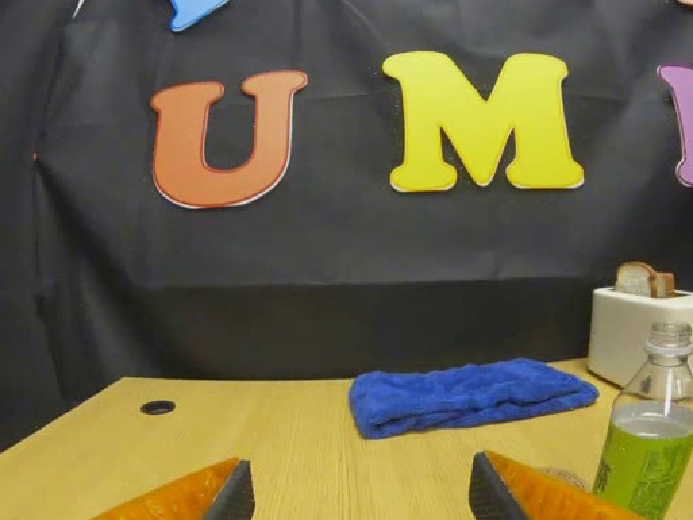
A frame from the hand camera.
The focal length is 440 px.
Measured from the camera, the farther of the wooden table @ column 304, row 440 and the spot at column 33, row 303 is the spot at column 33, row 303.
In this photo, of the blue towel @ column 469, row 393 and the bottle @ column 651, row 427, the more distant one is the blue towel.
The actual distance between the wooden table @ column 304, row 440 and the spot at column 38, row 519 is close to 12.5 in.
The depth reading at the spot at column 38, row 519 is 9.6 in.
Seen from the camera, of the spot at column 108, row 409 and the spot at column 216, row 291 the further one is the spot at column 216, row 291.
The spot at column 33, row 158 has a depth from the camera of 27.2 in.
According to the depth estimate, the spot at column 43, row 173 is 27.7 in from the camera.
